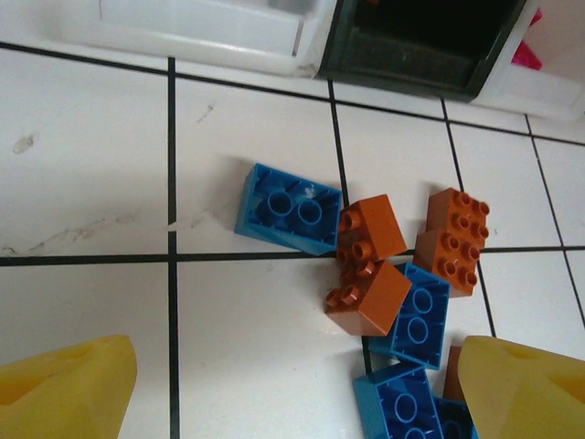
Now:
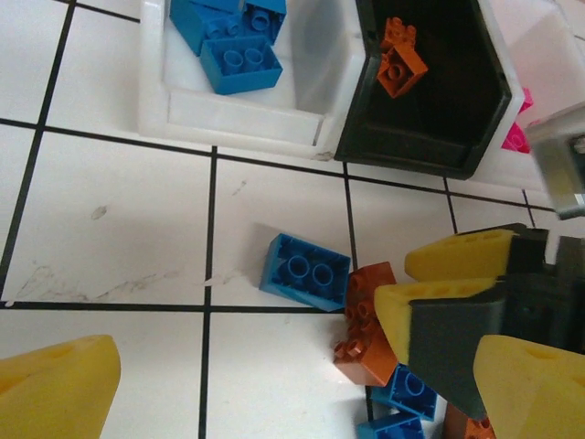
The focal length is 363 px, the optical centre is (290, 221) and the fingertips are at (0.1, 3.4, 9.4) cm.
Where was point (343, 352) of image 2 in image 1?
[337, 300]
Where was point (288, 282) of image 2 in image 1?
[269, 222]
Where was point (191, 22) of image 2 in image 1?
out of view
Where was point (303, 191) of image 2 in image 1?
[283, 118]
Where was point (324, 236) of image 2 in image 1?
[310, 168]
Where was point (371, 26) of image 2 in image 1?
out of view
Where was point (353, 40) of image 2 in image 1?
out of view
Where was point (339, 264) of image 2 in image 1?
[329, 199]
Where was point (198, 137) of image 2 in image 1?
[145, 44]
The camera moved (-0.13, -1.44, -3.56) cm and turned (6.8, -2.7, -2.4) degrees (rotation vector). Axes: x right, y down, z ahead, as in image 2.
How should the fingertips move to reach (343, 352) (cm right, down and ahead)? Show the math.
In image 1: (337, 300)
Lens distortion: small
Without the rotation = (337, 300) rotated by (-6.8, 2.7, 2.4) degrees = (352, 350)
Parallax in x = 352 − 343 = 9 px, too small to triangulate
Depth by eye ≈ 21.3 cm
Right of the camera = (x − centre x) × depth / focal length = (343 − 290) × 21.3 / 363 = 3.1 cm
Down from the camera = (y − centre y) × depth / focal length = (352 − 221) × 21.3 / 363 = 7.7 cm
From the fingertips = (right, down, depth) − fingertips = (3.1, 7.7, 21.3) − (0.1, 3.4, 9.4) = (3.0, 4.3, 11.9) cm
Would closing now pinch that exact spot? no
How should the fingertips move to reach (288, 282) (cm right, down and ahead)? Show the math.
In image 1: (269, 222)
Lens distortion: small
Without the rotation = (269, 222) rotated by (-6.8, 2.7, 2.4) degrees = (285, 265)
Parallax in y = 265 − 282 = -17 px
Pixels from centre = 265 − 221 = 44 px
Depth = (focal length × move down − pixels from centre × move ahead) / parallax = (363 × (-1.44) − 44 × (-3.56)) / (-17) = (-522.72 − (-156.64)) / (-17) = -366.08 / (-17) = 21.5 cm
Right of the camera = (x − centre x) × depth / focal length = (288 − 290) × 21.5 / 363 = -0.1 cm
Down from the camera = (y − centre y) × depth / focal length = (282 − 221) × 21.5 / 363 = 3.6 cm
From the fingertips = (right, down, depth) − fingertips = (-0.1, 3.6, 21.5) − (0.1, 3.4, 9.4) = (-0.2, 0.2, 12.1) cm
Would closing now pinch that exact spot? no
